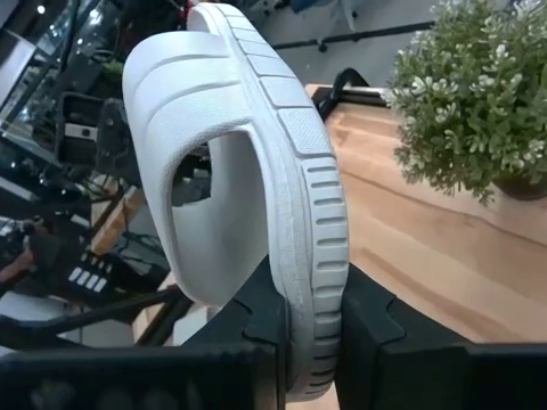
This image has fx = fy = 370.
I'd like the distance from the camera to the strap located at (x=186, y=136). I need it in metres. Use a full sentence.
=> From where the picture was taken, the strap located at (x=186, y=136) is about 0.10 metres away.
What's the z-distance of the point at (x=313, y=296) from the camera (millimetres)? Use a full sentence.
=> Relative to the camera, the point at (x=313, y=296) sits at a depth of 82 millimetres.
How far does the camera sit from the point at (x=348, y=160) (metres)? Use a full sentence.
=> Seen from the camera, the point at (x=348, y=160) lies at a depth of 0.67 metres.
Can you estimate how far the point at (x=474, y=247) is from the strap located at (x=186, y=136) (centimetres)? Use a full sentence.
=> Going straight from the strap located at (x=186, y=136) to the point at (x=474, y=247) covers 41 centimetres.
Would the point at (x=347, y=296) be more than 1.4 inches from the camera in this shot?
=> yes
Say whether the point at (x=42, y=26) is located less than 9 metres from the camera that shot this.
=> yes
